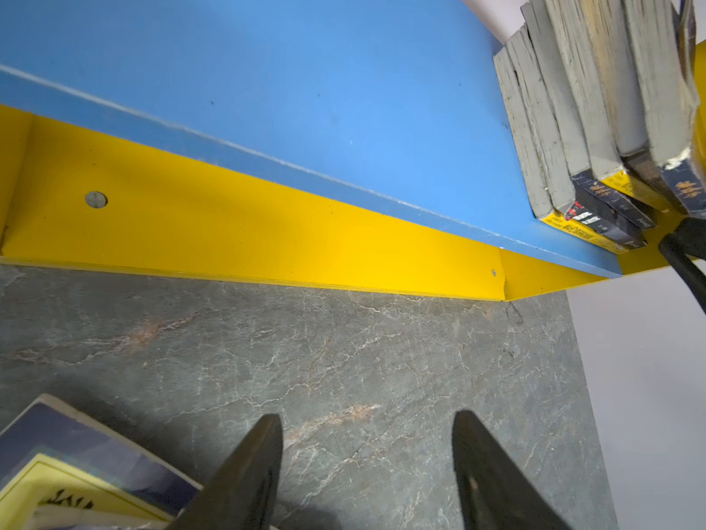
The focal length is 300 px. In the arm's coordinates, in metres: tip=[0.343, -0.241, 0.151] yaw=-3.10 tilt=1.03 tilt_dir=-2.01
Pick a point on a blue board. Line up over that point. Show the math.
Blue board: pixel (343, 100)
Spot straight below the gripper: (230, 416)
Offset right in the image ≈ -0.015 m, ignoring height (the point only appears right of the landing spot because of the viewpoint)
Offset up in the image ≈ 0.115 m
Image right, in the arm's axes = (cos(yaw), sin(yaw)) = (cos(-3.10), sin(-3.10)) = (-0.999, -0.042)
Image up, in the arm's axes = (-sin(yaw), cos(yaw)) = (0.042, -0.999)
Move = offset right * image right + offset up * image up = -0.015 * (-0.999, -0.042) + 0.115 * (0.042, -0.999) = (0.020, -0.114) m
Goal = tip + move = (0.343, -0.241) + (0.020, -0.114) = (0.363, -0.355) m
Distance to move = sqrt(0.020^2 + (-0.114)^2) = 0.116 m
Lined up to begin with (within 0.02 m)? 0.116 >= 0.02, so no
